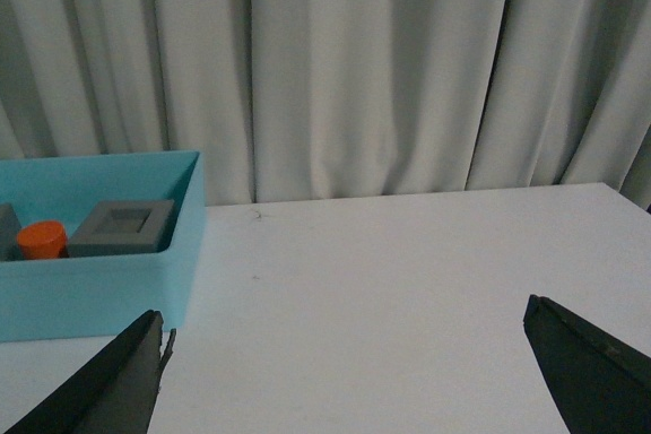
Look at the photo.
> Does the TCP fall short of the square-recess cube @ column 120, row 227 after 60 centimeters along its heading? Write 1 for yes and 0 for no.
0
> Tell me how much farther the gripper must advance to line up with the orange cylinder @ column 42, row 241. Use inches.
11.9 inches.
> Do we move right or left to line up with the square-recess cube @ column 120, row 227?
Left.
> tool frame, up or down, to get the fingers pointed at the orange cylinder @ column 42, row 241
Down.
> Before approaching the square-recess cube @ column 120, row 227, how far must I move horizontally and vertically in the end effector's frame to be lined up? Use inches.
7.6 inches left, then 7.3 inches down.
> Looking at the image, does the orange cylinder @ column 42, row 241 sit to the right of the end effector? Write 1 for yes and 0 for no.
0
